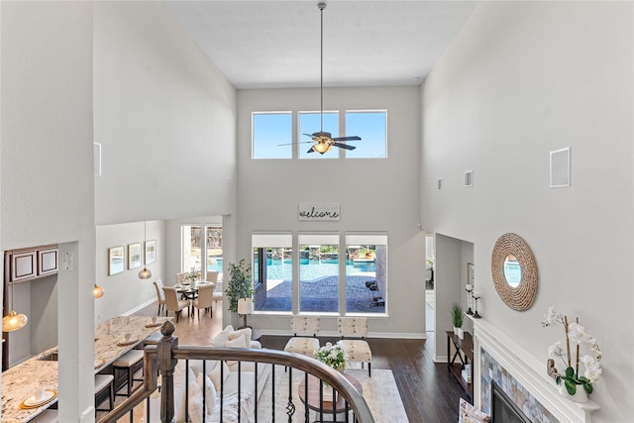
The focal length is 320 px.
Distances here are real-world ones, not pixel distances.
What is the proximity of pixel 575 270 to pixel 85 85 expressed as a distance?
13.4 feet

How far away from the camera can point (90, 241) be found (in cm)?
249

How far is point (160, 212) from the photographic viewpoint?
4.38 m

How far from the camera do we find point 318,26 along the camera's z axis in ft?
16.4

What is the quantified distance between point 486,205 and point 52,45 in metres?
4.45

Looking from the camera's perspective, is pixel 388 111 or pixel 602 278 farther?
pixel 388 111

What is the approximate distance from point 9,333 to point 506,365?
7679mm

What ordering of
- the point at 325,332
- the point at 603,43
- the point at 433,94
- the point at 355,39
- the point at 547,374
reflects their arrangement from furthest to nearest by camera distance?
the point at 325,332, the point at 433,94, the point at 355,39, the point at 547,374, the point at 603,43

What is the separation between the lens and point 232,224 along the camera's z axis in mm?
7574

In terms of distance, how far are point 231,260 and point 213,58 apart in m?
4.26

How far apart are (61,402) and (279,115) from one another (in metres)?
6.77

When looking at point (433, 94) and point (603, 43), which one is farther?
point (433, 94)

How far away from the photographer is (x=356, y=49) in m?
5.77

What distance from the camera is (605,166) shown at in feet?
7.29

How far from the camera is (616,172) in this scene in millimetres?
2127

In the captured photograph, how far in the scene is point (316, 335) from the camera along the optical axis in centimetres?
766

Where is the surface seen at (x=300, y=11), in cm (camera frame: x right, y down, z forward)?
(-24, -288, 460)

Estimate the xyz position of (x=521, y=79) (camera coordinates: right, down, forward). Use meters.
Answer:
(2.11, -1.36, 3.30)

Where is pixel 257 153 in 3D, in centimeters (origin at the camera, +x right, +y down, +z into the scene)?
(-148, -145, 791)

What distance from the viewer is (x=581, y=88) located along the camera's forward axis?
245cm

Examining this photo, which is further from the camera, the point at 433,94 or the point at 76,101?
the point at 433,94

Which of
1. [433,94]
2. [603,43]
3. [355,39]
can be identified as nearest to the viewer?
[603,43]

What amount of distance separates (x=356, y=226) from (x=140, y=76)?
17.4 feet
